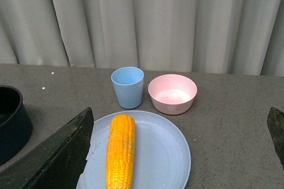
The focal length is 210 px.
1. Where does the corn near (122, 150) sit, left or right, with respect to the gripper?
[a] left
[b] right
a
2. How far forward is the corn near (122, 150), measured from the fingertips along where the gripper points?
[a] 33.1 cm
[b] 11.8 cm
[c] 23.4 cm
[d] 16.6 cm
d
